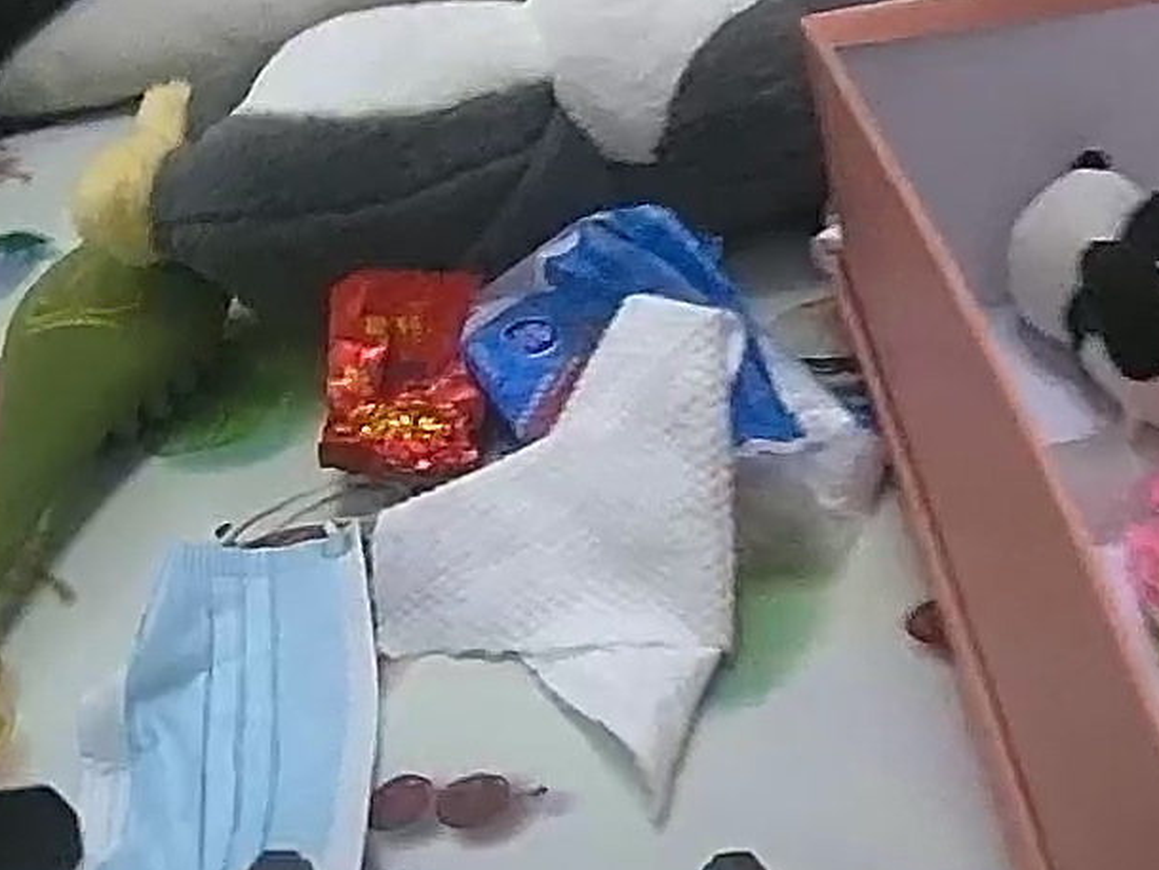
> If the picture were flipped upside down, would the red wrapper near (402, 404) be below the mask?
yes
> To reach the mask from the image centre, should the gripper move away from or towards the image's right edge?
away from
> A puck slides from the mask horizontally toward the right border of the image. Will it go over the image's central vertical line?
yes
